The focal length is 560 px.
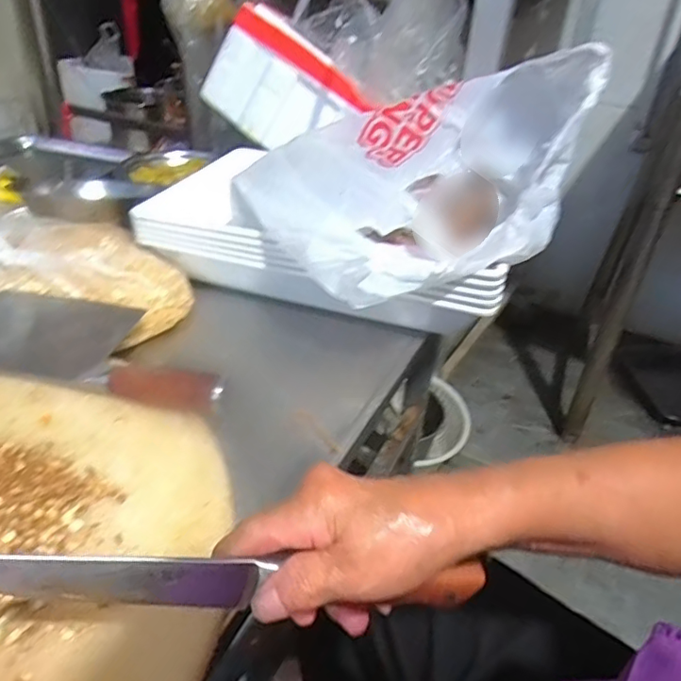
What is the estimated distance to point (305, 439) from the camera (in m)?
0.65

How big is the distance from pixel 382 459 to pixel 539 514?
45.6 cm

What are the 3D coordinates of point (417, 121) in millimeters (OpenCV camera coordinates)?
(82, -233, 595)

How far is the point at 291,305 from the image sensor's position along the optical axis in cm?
61.5

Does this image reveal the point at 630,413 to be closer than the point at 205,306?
No

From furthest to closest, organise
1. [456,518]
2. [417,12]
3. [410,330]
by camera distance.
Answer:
1. [417,12]
2. [410,330]
3. [456,518]

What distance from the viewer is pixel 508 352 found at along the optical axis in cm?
146.5

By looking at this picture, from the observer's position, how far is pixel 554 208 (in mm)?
548

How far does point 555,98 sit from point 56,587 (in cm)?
57.4

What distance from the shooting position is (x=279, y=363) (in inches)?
24.63

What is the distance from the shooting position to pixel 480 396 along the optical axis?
55.47 inches

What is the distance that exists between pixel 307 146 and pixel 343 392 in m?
0.27

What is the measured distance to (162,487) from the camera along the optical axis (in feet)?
1.23

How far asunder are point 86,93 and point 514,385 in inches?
81.37

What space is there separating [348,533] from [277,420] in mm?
404

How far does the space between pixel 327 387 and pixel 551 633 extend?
0.31m

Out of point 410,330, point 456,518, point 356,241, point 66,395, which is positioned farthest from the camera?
point 410,330

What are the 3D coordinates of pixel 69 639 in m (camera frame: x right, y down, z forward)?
(-0.140, 0.154, 0.289)

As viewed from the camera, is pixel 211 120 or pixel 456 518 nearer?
pixel 456 518

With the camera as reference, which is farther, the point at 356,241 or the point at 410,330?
the point at 410,330

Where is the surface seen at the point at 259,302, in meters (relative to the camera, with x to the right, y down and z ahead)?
(-0.089, -0.042, 0.615)

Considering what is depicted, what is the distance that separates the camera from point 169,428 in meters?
0.42

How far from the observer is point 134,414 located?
1.404 feet
